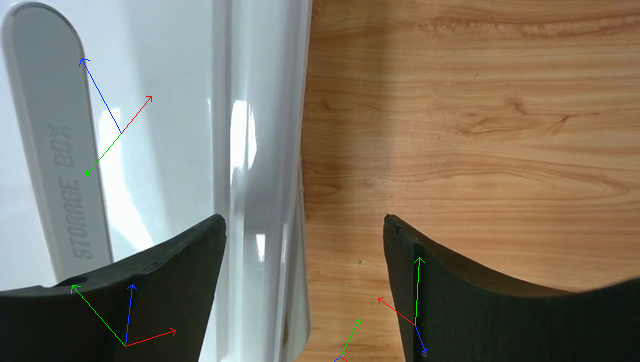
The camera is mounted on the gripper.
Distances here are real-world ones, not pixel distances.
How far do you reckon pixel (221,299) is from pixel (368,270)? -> 204 mm
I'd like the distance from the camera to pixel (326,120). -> 294 mm
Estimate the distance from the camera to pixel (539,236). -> 305 mm
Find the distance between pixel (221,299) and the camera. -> 169 mm
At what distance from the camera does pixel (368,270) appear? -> 342 mm
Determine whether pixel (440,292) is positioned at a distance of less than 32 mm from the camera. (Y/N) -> N
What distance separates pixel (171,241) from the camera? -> 107 mm
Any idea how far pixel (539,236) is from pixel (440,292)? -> 290 mm
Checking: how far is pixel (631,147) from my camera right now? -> 268 mm
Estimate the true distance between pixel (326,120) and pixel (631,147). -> 256 mm
